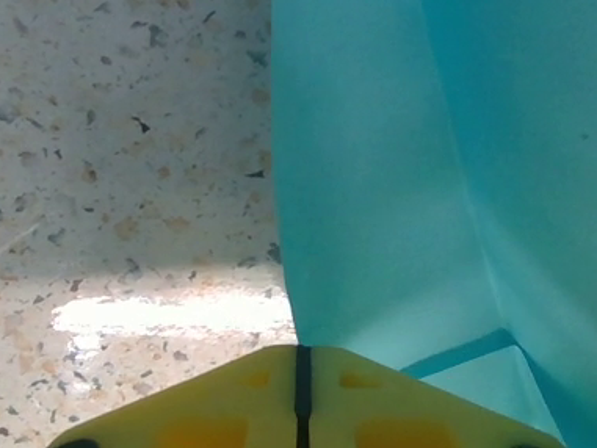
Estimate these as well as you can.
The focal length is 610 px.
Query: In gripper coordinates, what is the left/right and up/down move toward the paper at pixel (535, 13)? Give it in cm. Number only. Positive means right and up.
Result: 3.6, 4.9
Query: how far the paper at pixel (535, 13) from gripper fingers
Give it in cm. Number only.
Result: 6.7
